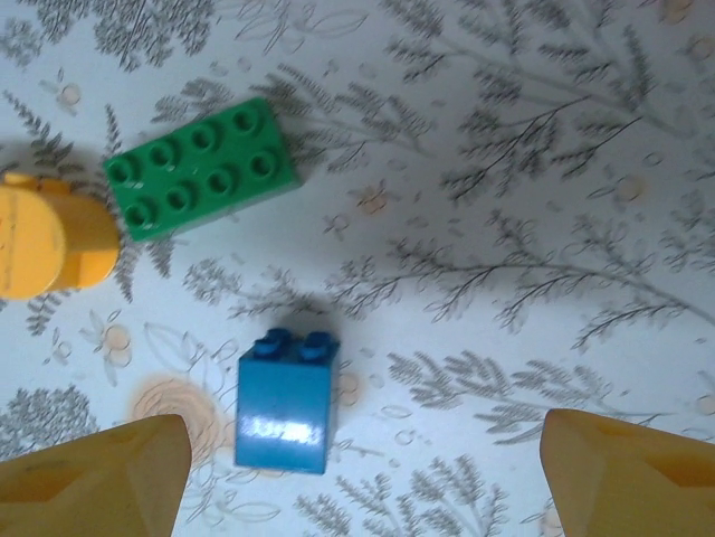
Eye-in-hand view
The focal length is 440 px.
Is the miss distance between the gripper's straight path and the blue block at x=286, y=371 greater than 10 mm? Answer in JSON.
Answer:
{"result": true}
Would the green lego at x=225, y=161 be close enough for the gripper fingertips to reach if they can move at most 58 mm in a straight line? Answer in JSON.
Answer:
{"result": false}
